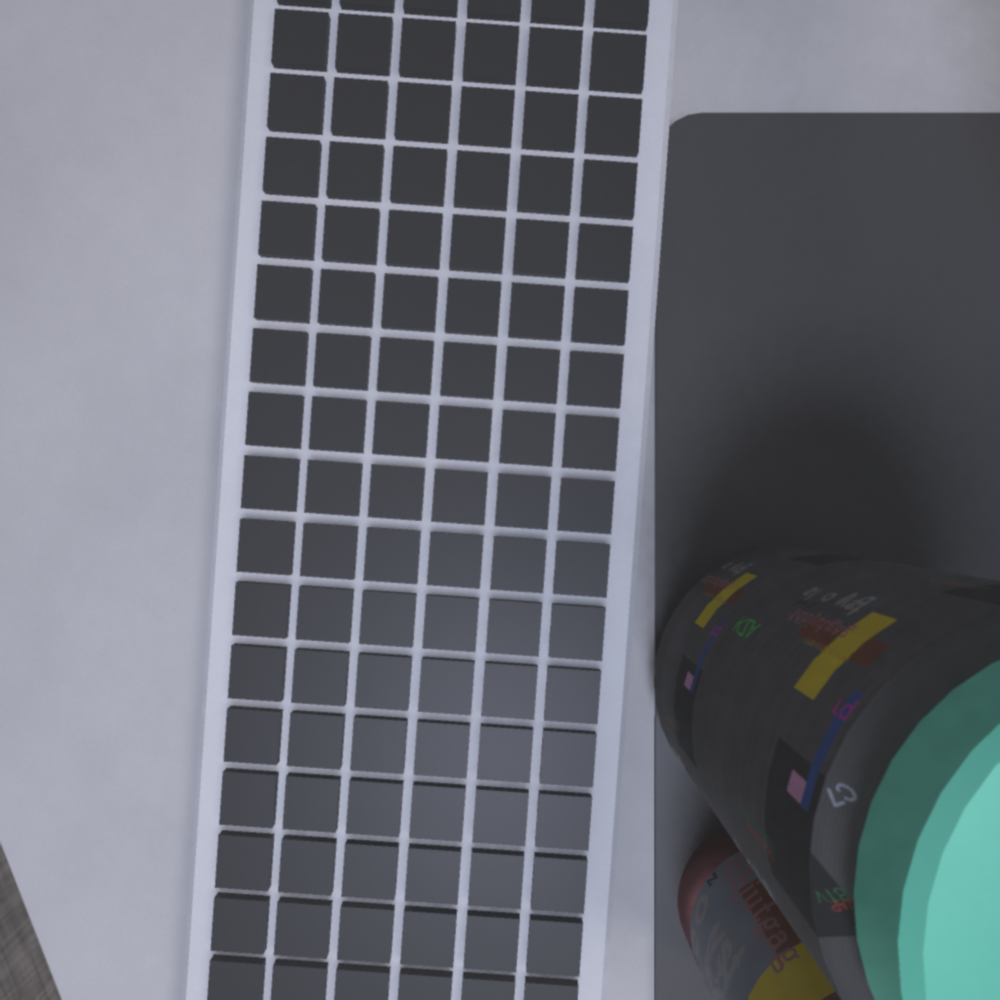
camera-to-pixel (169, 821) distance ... 22 centimetres
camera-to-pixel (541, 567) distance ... 20 centimetres
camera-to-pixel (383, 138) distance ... 21 centimetres
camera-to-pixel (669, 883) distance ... 22 centimetres
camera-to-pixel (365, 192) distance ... 20 centimetres
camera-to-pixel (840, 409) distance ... 22 centimetres
